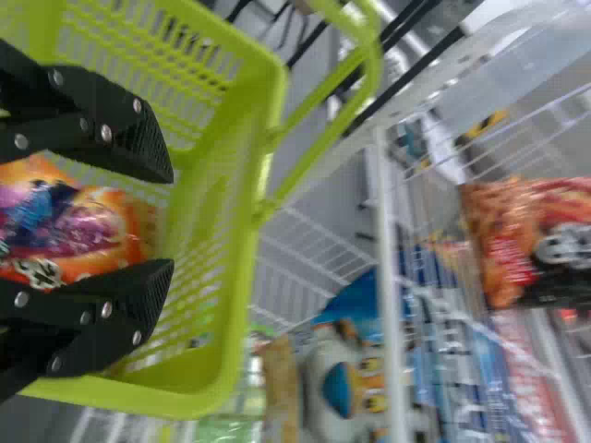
Measured from the camera, point <323, 397> is 38.3 centimetres away.
From where the picture was taken, point <544, 285> is about 31.8 centimetres away.
From the look of it, point <319, 323> is 45.4 centimetres from the camera.
The depth of point <430, 375> is 34.4 centimetres.
The camera's distance to point <420, 355> comes out to 35.9 centimetres.
A string stretched from point <541, 350> to point <420, 355> would measure 13.5 centimetres.
Of point <552, 256> and point <541, 350>, the one with the larger depth is point <541, 350>.
